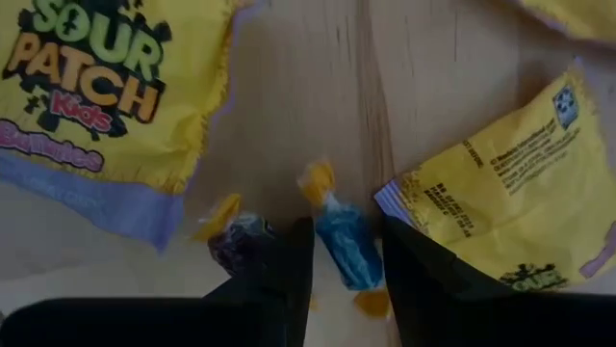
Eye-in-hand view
Work out how far the small blue-wrapped sweet located at (343, 240) is from the camera's viewpoint.
Approx. 10.3 centimetres.
